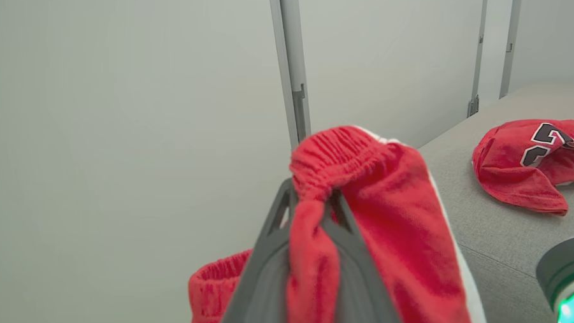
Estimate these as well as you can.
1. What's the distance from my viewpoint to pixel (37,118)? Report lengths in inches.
about 17.2 inches
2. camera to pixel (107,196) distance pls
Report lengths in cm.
about 51.5 centimetres
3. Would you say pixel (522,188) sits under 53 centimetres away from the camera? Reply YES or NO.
YES
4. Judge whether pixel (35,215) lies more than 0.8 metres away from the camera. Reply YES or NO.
NO
